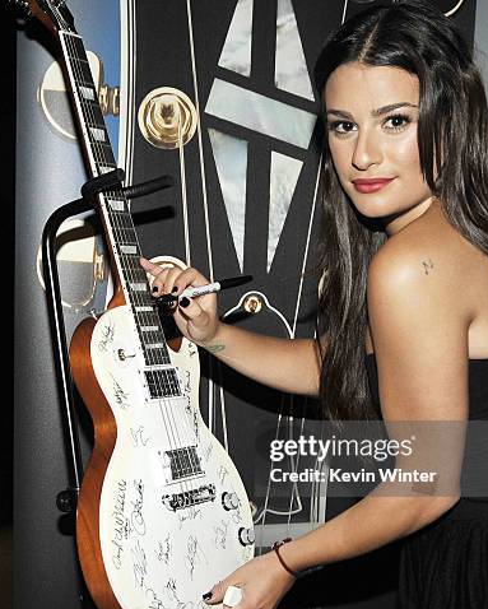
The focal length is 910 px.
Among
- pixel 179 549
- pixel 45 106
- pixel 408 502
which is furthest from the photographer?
pixel 45 106

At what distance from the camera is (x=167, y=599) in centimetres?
161

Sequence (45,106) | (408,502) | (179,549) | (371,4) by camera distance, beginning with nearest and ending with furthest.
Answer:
1. (408,502)
2. (179,549)
3. (45,106)
4. (371,4)

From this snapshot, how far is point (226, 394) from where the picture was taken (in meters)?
2.25

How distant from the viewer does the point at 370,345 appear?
64.6 inches

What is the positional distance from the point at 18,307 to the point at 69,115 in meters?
0.44

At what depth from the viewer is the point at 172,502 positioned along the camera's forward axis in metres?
1.66

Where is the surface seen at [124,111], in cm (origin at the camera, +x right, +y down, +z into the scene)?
(-27, -44, 208)

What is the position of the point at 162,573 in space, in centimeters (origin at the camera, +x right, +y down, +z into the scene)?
(-15, 48, 161)

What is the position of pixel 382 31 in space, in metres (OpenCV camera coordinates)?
(0.22, -0.43, 1.45)

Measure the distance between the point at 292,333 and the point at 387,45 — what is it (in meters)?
1.04

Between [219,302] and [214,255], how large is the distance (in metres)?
0.12

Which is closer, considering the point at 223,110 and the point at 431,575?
the point at 431,575

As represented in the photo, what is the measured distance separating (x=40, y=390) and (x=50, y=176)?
48 cm

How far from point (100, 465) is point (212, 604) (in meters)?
0.32

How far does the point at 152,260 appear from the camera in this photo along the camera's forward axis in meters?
2.14

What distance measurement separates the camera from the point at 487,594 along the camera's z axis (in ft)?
4.48

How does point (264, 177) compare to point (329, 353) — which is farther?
point (264, 177)

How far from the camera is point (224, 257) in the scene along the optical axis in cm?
225

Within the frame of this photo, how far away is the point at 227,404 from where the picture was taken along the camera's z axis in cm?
226

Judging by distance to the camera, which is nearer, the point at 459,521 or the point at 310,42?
the point at 459,521

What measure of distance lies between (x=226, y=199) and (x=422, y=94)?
88 cm

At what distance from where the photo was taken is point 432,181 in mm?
1444
